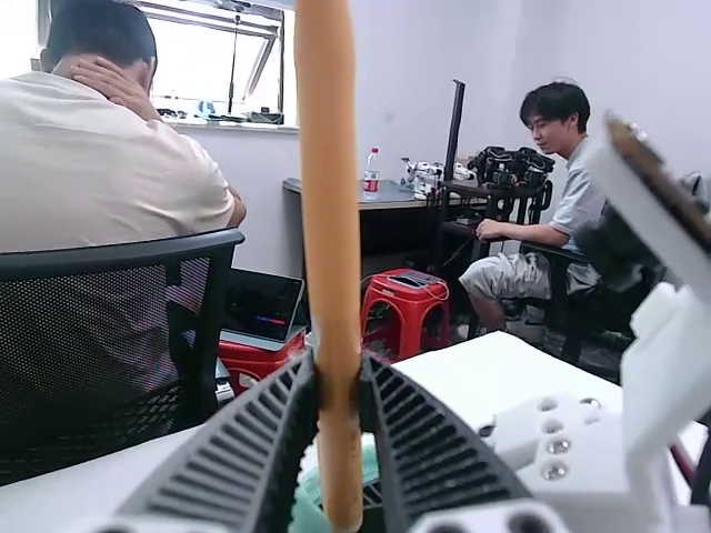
Which lies at a shorter distance from the camera: the spot at x=410, y=89 or the spot at x=689, y=100? Answer: spot at x=689, y=100
Which lies at a shorter distance from the camera: the spot at x=622, y=33 or the spot at x=472, y=93? Answer: spot at x=622, y=33
Which lies at a shorter distance from the camera: the spot at x=184, y=47 or the spot at x=434, y=130? Answer: spot at x=184, y=47
Please report the distance between the lens and the spot at x=251, y=233. Report lengths in centimetres. No need to be exact. Number only. Answer: 253
How far from the spot at x=251, y=233 is the spot at x=472, y=93 (centimetres)? No need to be exact. Number only. Answer: 165
